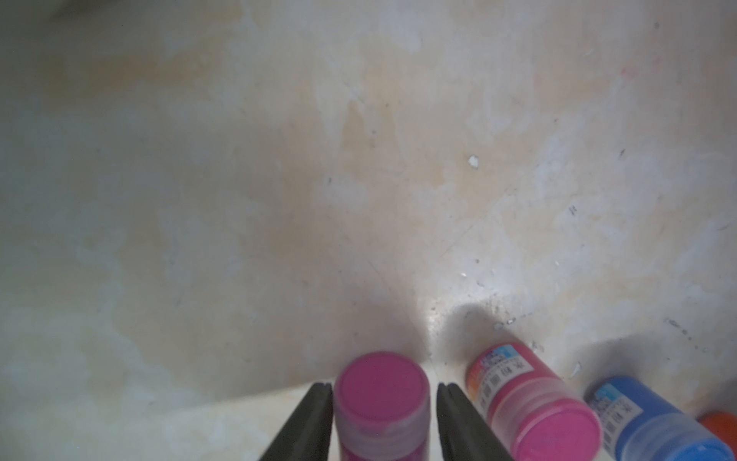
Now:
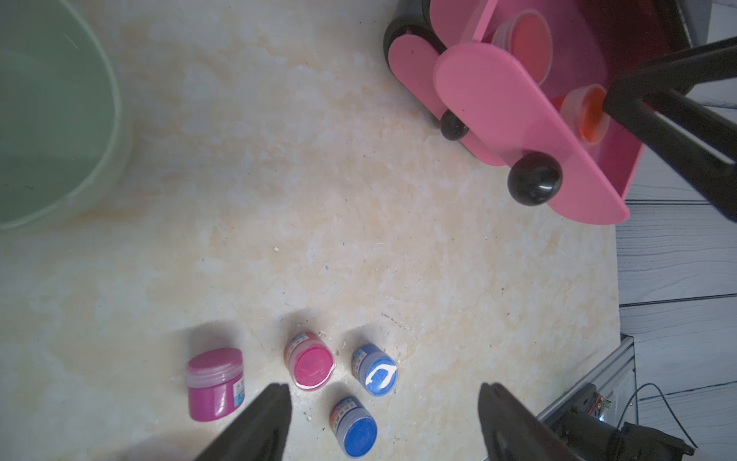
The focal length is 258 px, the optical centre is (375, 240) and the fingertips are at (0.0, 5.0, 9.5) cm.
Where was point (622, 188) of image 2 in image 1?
out of view
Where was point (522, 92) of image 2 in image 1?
out of view
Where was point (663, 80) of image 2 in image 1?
out of view
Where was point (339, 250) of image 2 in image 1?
[608, 170]
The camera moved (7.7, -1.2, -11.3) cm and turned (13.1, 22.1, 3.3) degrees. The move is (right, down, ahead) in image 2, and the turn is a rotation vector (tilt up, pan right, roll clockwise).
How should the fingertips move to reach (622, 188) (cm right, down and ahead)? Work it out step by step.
Match in image 1: out of view, so can't triangulate
Estimated depth: about 18.8 cm
Right of the camera: about 18.1 cm
Down from the camera: about -3.6 cm
Offset = (right, down, depth) - fingertips = (18.1, -3.6, 18.8) - (0.0, 5.0, 9.5) = (18.1, -8.6, 9.3) cm
Is that point where the fingertips would close? no
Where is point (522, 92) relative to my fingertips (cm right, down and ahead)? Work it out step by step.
Match in image 1: out of view, so can't triangulate
Estimated depth: about 13.2 cm
Right of the camera: about 7.5 cm
Down from the camera: about -7.1 cm
Offset = (right, down, depth) - fingertips = (7.5, -7.1, 13.2) - (0.0, 5.0, 9.5) = (7.5, -12.1, 3.7) cm
Is that point where the fingertips would close? no
